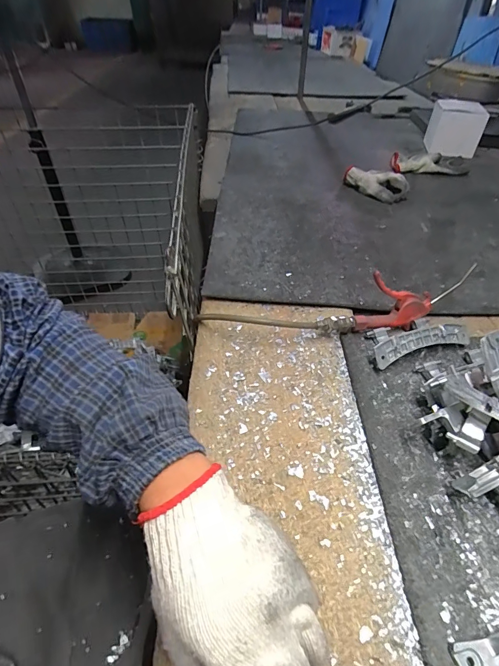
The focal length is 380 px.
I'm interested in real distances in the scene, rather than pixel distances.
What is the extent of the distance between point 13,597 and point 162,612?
0.230 metres

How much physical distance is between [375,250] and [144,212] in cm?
79.6

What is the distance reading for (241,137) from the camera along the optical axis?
119.8 centimetres

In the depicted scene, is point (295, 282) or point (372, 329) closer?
point (372, 329)

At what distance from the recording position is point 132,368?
11.80 inches

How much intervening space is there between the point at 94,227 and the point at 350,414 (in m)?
1.111

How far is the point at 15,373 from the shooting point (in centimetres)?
29.8

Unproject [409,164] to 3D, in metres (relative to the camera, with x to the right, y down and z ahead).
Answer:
(0.426, -0.449, 0.978)

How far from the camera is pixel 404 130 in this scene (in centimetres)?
126.1

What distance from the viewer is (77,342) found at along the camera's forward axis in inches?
12.53

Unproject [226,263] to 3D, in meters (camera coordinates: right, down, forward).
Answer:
(-0.038, -0.118, 0.633)

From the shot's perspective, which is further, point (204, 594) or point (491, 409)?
point (491, 409)

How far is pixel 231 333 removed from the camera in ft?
1.724

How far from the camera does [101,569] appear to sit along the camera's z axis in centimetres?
40.7

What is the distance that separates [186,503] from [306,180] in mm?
837

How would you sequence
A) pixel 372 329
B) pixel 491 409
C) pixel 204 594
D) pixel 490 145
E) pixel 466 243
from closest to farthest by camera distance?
1. pixel 204 594
2. pixel 491 409
3. pixel 372 329
4. pixel 466 243
5. pixel 490 145

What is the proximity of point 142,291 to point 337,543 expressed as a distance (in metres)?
1.255

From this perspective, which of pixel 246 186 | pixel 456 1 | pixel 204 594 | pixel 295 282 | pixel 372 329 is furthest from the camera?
pixel 456 1

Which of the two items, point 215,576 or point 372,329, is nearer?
point 215,576

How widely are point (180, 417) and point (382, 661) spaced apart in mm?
233

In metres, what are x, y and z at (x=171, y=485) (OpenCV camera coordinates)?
(-0.053, 0.104, 0.262)

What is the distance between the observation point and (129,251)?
1316 millimetres

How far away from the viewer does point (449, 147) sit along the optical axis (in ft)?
3.338
